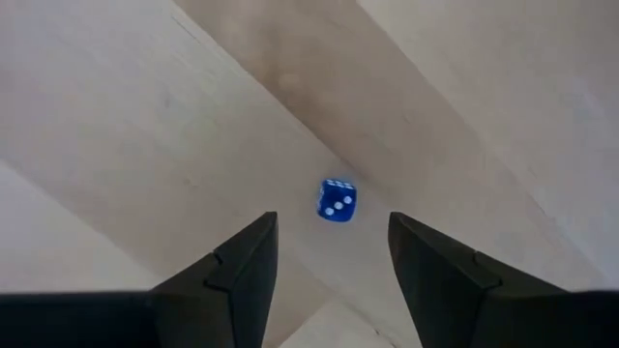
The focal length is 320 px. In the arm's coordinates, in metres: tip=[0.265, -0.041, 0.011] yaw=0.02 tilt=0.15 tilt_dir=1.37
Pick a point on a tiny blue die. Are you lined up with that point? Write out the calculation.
Tiny blue die: pixel (337, 201)
Going straight down, the gripper lands at: (332, 207)
Offset right in the image ≈ 0.001 m
Offset up in the image ≈ 0.002 m
Image right, in the arm's axes = (cos(yaw), sin(yaw)) = (cos(0.02), sin(0.02)) = (1.000, 0.020)
Image up, in the arm's axes = (-sin(yaw), cos(yaw)) = (-0.020, 1.000)
Move = offset right * image right + offset up * image up = 0.001 * (1.000, 0.020) + 0.002 * (-0.020, 1.000) = (0.001, 0.002) m
New position = tip + move = (0.265, -0.041) + (0.001, 0.002) = (0.266, -0.039) m
Distance to move = sqrt(0.001^2 + 0.002^2) = 0.002 m
Lined up (within 0.02 m)? 0.002 < 0.02, so yes
